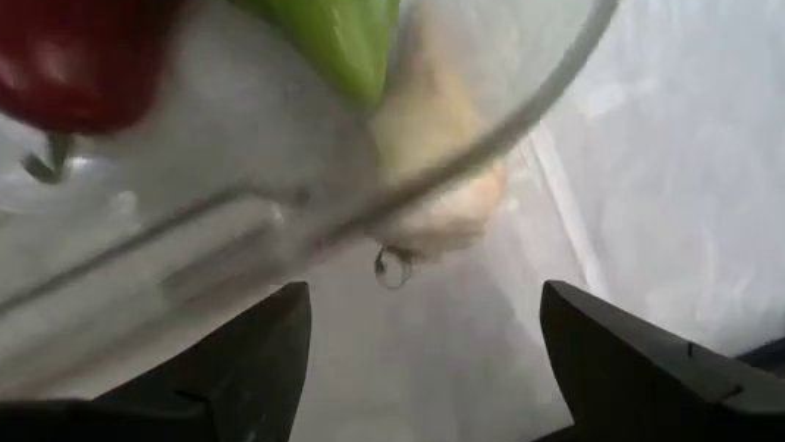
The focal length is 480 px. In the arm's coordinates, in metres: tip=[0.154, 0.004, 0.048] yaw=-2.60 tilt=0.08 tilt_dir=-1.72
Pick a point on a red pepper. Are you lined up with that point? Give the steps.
Red pepper: pixel (71, 15)
Spot straight below the gripper: (401, 229)
Offset right in the picture ≈ -0.093 m
Offset up in the picture ≈ 0.066 m
Picture right, in the arm's axes = (cos(yaw), sin(yaw)) = (cos(-2.60), sin(-2.60)) = (-0.857, -0.516)
Picture up, in the arm's axes = (-sin(yaw), cos(yaw)) = (0.516, -0.857)
Move = offset right × picture right + offset up × picture up = -0.093 × (-0.857, -0.516) + 0.066 × (0.516, -0.857) = (0.114, -0.009) m
Target = tip + move = (0.154, 0.004) + (0.114, -0.009) = (0.268, -0.005) m
Distance to move = √(0.114² + (-0.009)²) = 0.114 m
Lined up (within 0.02 m)? 0.114 ≥ 0.02, so no
